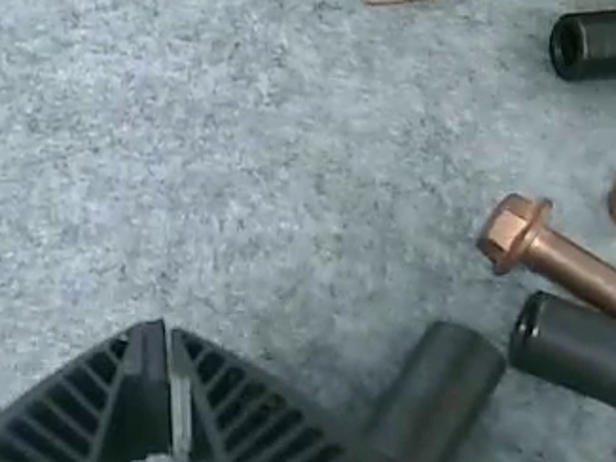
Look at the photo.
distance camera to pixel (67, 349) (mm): 186
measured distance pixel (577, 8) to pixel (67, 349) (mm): 177
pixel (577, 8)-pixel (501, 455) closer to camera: pixel (501, 455)
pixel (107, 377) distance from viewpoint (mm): 120
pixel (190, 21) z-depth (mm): 239
